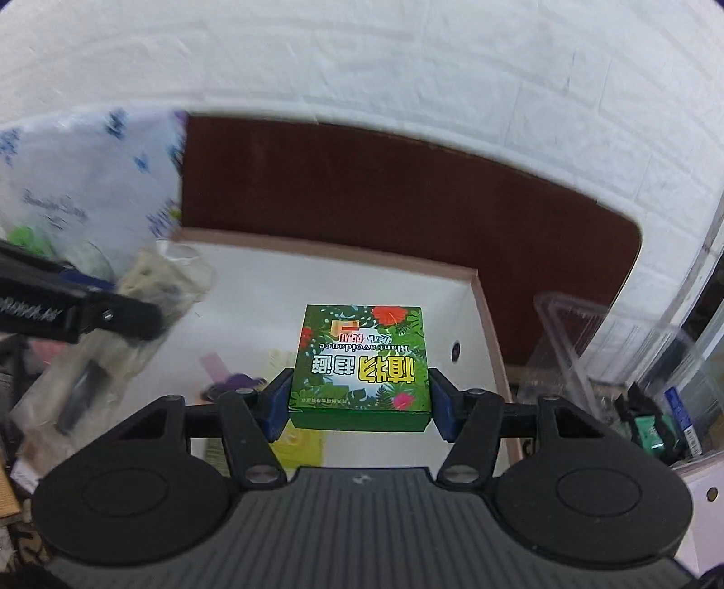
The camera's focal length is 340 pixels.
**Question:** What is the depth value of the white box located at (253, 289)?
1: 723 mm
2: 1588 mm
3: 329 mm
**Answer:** 3

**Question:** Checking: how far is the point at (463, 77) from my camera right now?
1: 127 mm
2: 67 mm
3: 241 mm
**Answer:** 3

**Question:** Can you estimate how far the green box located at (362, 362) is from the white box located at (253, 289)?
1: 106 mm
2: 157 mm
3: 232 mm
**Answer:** 3

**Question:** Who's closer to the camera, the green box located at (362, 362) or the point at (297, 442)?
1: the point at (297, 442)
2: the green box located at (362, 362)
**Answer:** 2

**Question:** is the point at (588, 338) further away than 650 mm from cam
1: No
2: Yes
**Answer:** 1

